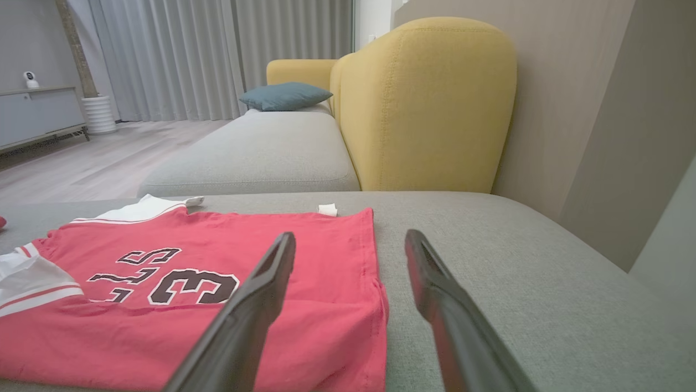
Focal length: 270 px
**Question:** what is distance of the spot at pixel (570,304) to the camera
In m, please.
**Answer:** The spot at pixel (570,304) sits about 0.256 m away.

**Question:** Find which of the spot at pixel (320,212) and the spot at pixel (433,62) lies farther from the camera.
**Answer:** The spot at pixel (433,62) is the farther one.

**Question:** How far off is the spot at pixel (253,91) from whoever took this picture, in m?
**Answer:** I'd say 1.811 m.

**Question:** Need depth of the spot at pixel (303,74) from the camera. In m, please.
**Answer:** The camera is 2.746 m from the spot at pixel (303,74).

